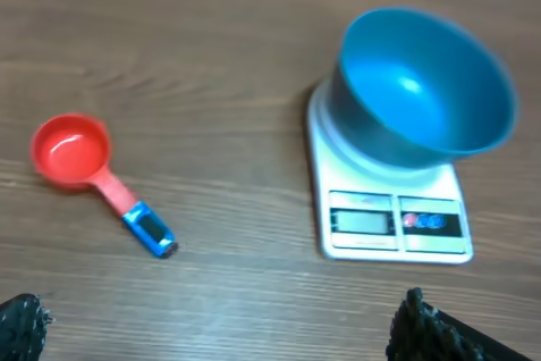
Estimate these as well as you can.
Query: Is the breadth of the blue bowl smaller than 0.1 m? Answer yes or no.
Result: No
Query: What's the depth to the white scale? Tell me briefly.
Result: The white scale sits about 0.356 m away.
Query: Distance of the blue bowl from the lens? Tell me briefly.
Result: It's about 0.403 m away.
